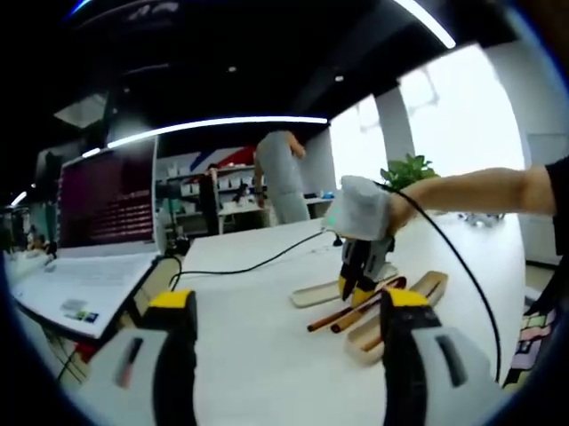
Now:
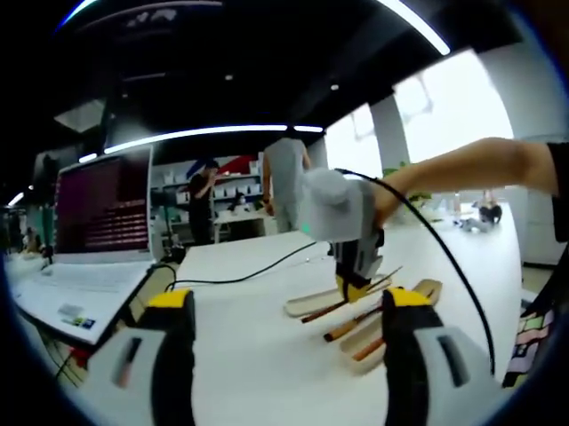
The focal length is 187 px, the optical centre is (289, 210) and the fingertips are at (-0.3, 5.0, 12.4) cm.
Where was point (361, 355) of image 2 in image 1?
[369, 346]
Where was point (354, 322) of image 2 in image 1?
[359, 313]
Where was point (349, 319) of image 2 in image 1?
[355, 310]
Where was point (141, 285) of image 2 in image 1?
[146, 276]
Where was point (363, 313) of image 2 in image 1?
[369, 303]
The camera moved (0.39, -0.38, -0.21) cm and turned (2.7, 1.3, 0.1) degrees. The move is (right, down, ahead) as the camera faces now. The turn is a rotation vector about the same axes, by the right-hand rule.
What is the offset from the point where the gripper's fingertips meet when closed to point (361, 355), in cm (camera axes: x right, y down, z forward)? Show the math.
Match in image 1: (369, 346)
Lens distortion: too large to triangulate
Estimated depth: about 16.7 cm
Right of the camera: about 8.9 cm
Down from the camera: about 18.0 cm
From the fingertips = (right, down, depth) - fingertips = (8.9, 18.0, 16.7) - (-0.3, 5.0, 12.4) = (9.2, 13.0, 4.3) cm
Is that point where the fingertips would close? no
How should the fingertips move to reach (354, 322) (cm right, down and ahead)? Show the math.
Match in image 1: (359, 313)
Lens distortion: too large to triangulate
Estimated depth: about 24.1 cm
Right of the camera: about 10.1 cm
Down from the camera: about 17.5 cm
From the fingertips = (right, down, depth) - fingertips = (10.1, 17.5, 24.1) - (-0.3, 5.0, 12.4) = (10.4, 12.5, 11.7) cm
Is that point where the fingertips would close? no
